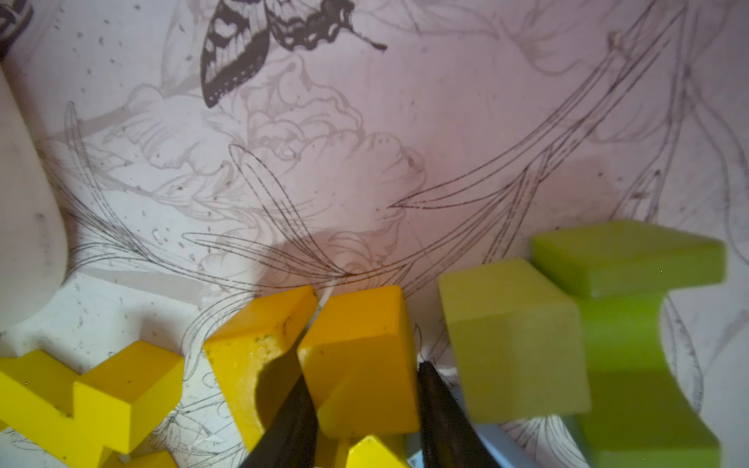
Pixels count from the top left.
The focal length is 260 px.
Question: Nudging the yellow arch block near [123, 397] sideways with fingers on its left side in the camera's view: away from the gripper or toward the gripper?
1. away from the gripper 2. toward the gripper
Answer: 2

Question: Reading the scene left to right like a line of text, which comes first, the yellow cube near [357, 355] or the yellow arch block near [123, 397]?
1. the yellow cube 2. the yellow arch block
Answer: 2

